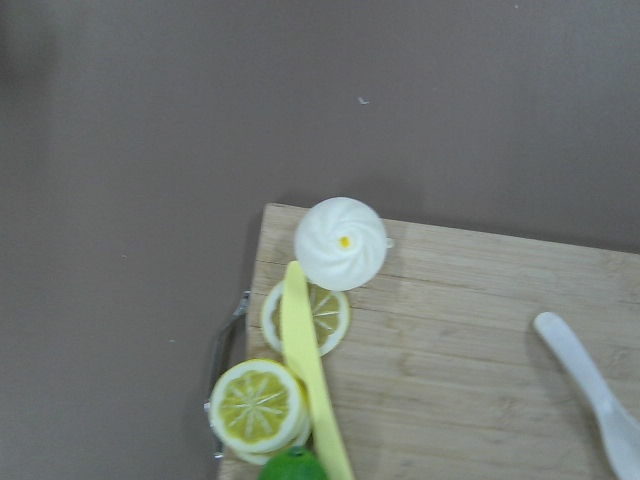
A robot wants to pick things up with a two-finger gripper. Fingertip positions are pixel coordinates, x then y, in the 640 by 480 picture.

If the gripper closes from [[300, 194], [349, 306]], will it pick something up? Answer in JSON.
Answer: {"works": true}

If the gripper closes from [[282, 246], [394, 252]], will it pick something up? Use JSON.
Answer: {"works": true}

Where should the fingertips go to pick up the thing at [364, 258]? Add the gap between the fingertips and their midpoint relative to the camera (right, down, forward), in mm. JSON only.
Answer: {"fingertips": [[330, 184], [348, 304]], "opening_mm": 81, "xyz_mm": [13, 1, 312]}

